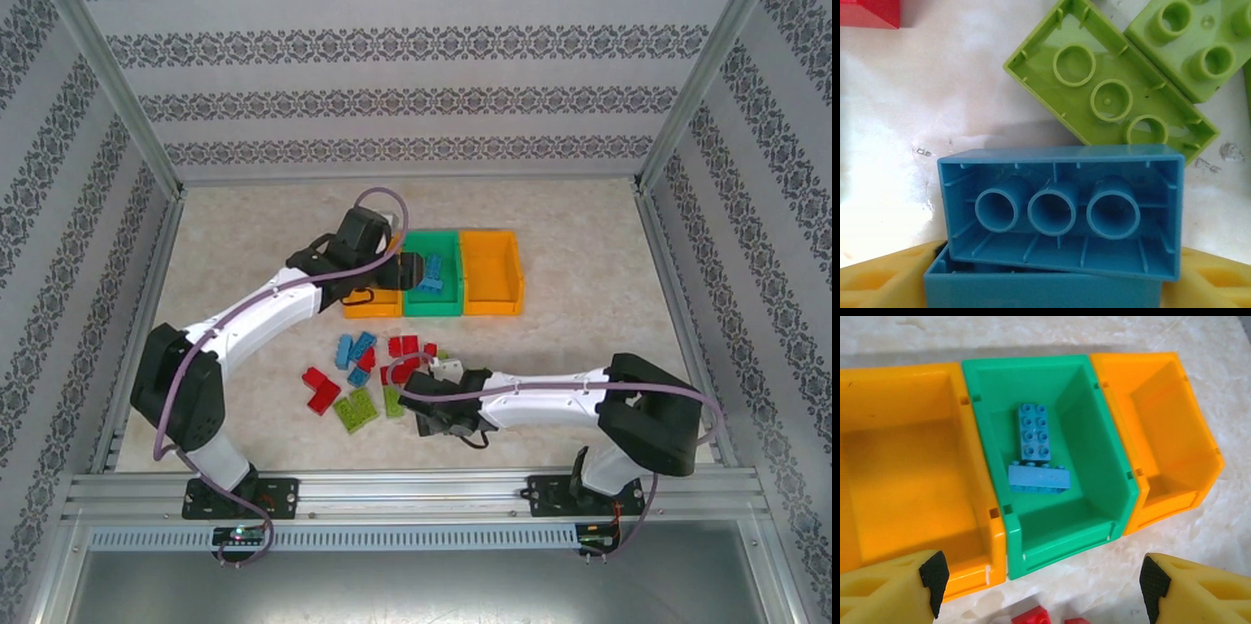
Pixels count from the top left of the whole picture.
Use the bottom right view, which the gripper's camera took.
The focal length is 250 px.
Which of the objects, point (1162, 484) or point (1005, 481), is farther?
point (1162, 484)

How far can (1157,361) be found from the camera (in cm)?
28.2

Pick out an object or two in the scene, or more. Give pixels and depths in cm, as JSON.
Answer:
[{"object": "red lego", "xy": [1032, 615], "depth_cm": 22.9}, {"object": "orange bin", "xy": [904, 476], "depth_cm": 23.6}, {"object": "green bin", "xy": [1113, 464], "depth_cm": 23.0}]

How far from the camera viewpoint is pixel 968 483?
236 millimetres

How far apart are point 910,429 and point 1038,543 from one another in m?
0.17

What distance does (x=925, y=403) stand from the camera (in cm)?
22.8

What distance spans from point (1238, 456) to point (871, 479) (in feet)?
1.63

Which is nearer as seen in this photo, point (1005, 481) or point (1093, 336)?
point (1005, 481)

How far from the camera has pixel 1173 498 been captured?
27.5cm

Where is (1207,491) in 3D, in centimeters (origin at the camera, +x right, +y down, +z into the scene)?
(18.9, 2.2, 28.6)

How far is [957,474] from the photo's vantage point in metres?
0.25

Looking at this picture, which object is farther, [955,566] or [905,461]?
[905,461]

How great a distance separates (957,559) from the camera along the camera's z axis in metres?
0.23

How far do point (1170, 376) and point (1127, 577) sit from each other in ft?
0.78

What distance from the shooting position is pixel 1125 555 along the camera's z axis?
0.29 metres

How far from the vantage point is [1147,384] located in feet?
1.05

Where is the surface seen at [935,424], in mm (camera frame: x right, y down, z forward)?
(-107, -48, 256)

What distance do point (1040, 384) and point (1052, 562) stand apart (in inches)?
6.82
